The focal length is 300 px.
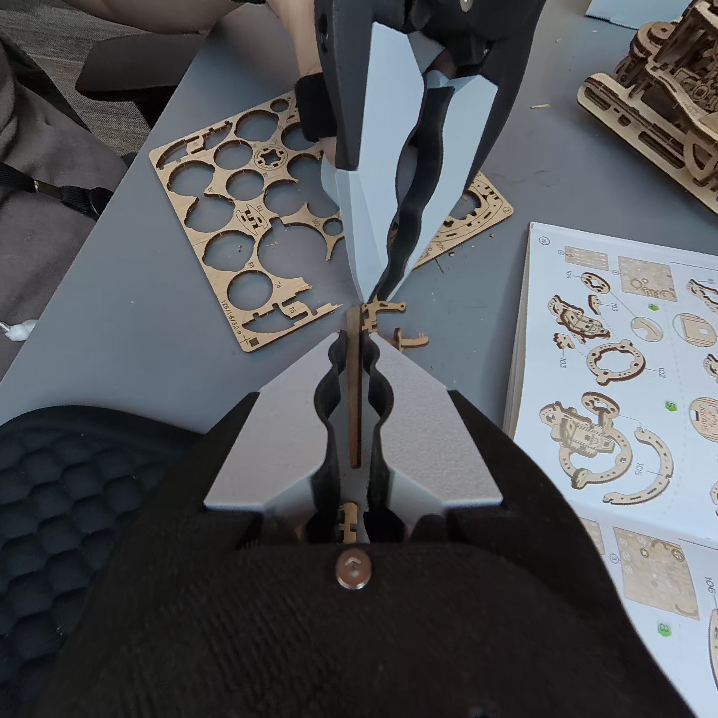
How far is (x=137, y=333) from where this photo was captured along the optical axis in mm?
174

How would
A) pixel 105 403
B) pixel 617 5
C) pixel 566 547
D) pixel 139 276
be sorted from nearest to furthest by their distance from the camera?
1. pixel 566 547
2. pixel 105 403
3. pixel 139 276
4. pixel 617 5

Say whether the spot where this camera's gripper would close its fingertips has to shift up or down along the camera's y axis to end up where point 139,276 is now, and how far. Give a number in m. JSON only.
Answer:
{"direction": "up", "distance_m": 0.038}

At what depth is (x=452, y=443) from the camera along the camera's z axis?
0.255 ft

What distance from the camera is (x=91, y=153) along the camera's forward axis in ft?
0.839

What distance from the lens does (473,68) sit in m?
0.122

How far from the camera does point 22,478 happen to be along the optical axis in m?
0.136

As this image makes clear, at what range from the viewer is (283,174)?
0.194m

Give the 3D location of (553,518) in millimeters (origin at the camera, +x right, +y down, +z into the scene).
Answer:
(39, 32, 61)

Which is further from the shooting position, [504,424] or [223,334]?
[223,334]

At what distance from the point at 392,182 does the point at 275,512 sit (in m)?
0.126

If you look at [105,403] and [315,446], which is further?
[105,403]

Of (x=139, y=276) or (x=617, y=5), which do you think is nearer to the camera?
(x=139, y=276)

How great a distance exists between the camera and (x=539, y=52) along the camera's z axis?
8.89 inches

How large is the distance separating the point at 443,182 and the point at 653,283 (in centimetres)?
13.3

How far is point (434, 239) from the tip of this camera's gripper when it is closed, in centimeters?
8.0

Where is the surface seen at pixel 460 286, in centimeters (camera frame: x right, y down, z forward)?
(5.9, -4.2, 17.6)

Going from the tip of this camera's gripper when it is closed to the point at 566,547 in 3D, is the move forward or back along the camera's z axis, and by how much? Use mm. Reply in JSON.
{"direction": "back", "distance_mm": 97}

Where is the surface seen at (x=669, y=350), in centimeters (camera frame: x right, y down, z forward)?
(15.3, -0.4, 14.9)

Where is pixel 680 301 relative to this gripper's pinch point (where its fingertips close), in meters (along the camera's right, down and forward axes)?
(0.173, -0.018, 0.008)

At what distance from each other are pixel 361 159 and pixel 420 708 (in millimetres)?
142

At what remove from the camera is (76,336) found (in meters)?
0.175

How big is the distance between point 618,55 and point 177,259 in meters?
0.346

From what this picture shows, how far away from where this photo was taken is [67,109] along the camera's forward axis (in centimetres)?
46.8

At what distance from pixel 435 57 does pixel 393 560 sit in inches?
7.08

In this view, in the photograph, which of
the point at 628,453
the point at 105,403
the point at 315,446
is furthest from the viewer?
the point at 105,403

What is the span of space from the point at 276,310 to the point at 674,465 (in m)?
0.204
